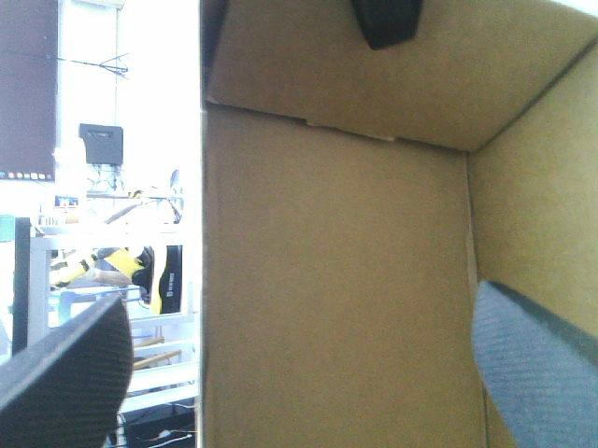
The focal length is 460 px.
Input: What distance separates the point at [536, 335] from the point at [97, 382]?
Options: 46 mm | 23 mm | 92 mm
Output: 92 mm
Input: distance the point at [109, 391] and the point at [100, 334]
[mm] Roughly is fine.
Output: 15 mm.
Input: Which is nearer to us in this shot, the point at [536, 335] or the point at [122, 356]?
Options: the point at [536, 335] | the point at [122, 356]
Output: the point at [536, 335]
Input: Straight-line distance, the point at [122, 356] to the point at [44, 174]?
Options: 1000 mm | 1944 mm | 514 mm | 3782 mm
Output: 3782 mm
Input: 70 mm — is the point at [536, 355] closer than that to the camera?
Options: No | Yes
Output: No
Input: Does the point at [97, 382] lie beyond 80 mm of the camera?
Options: No | Yes
Output: Yes
